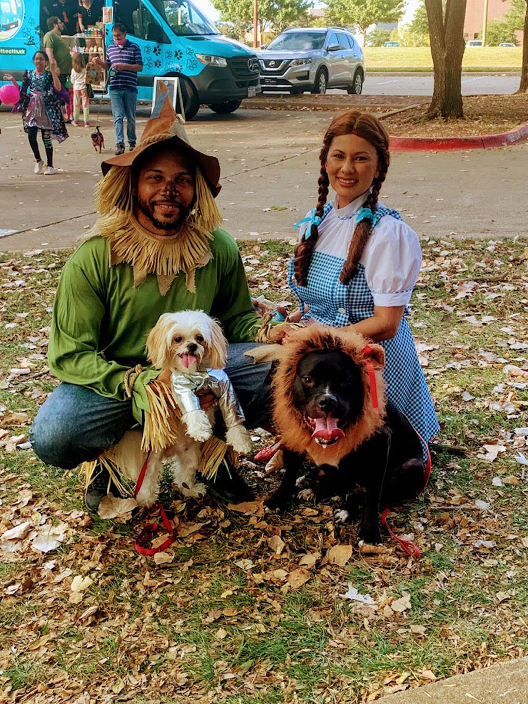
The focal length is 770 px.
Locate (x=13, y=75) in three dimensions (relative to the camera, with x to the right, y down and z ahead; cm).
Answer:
(-633, -699, 1939)

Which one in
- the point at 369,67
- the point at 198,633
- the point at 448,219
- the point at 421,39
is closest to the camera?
the point at 198,633

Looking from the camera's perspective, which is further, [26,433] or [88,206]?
[88,206]

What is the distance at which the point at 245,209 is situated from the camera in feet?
31.2

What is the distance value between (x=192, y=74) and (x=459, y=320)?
42.3ft

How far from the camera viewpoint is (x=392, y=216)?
3.38 meters

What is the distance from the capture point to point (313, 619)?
9.68ft

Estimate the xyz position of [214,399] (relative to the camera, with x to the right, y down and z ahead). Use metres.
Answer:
(-0.21, 0.21, 3.29)

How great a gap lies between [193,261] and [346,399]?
1001mm

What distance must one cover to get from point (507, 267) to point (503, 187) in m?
3.71

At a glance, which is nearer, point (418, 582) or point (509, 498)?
point (418, 582)

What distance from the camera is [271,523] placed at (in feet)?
11.7

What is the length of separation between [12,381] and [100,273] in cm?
220

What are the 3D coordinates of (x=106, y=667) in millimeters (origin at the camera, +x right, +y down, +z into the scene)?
(-562, 1123, 2727)

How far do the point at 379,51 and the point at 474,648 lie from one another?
204 ft

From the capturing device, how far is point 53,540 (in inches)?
137

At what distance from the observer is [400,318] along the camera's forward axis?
3.38 metres

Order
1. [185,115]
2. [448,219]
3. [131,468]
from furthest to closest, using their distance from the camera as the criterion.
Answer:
[185,115]
[448,219]
[131,468]

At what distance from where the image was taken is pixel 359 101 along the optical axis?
22.0 metres

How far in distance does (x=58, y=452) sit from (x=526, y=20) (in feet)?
74.7

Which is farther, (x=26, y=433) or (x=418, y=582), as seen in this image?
(x=26, y=433)

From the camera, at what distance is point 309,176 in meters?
11.4

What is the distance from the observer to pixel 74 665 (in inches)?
108
